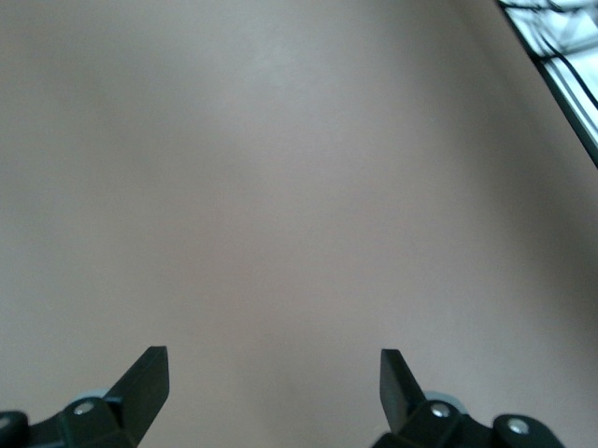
Operator: What's the camera's distance to the spot at pixel (108,254) (cm)? Reply in plain English.
Robot: I'd estimate 42.5cm.
Operator: Along the viewing direction, how far away is the spot at pixel (224,289) (cm)? Reply in plain English.
Robot: Around 41.6cm.
Operator: How far back from the lens is the spot at pixel (423,273) (cm)? Reply in plain English.
Robot: About 40.2cm.
Operator: What's the length of the vector from the spot at pixel (423,273) to the spot at pixel (108,254) (cm)? Reply in plain English.
Robot: approx 36.5cm
